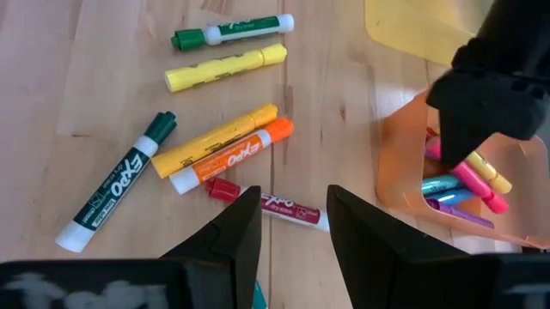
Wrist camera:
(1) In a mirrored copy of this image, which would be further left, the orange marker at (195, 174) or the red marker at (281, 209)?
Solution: the red marker
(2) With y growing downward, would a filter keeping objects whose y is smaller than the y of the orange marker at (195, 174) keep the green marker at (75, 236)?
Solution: no
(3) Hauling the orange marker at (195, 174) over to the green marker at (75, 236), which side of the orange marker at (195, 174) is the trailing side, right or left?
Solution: right
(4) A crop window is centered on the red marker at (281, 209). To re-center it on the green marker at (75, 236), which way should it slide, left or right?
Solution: left
